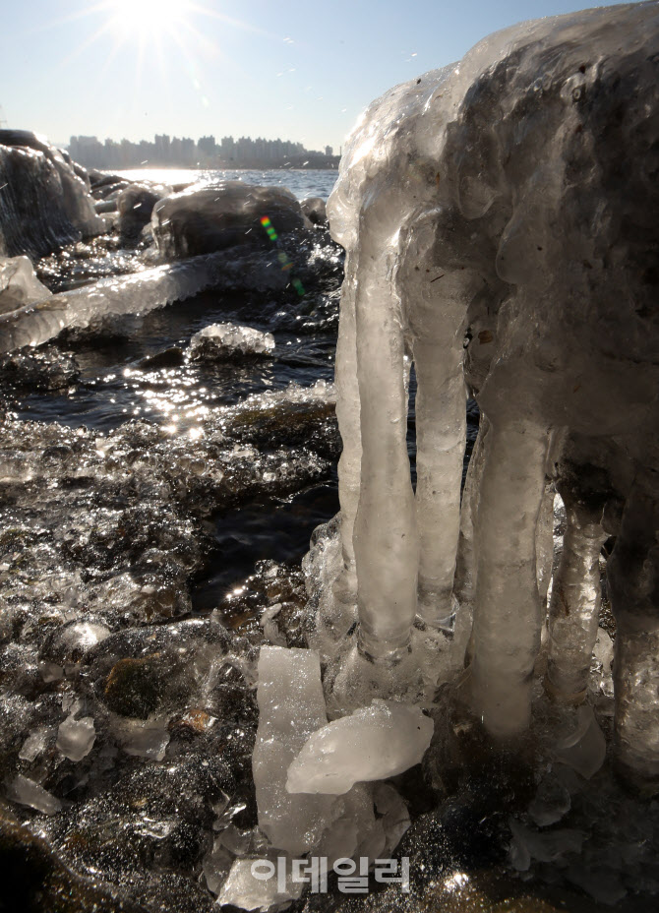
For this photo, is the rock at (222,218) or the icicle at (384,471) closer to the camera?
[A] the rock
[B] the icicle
B
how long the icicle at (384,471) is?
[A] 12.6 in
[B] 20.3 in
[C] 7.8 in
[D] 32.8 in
A
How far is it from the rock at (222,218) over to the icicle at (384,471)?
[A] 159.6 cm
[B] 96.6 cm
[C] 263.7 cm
C
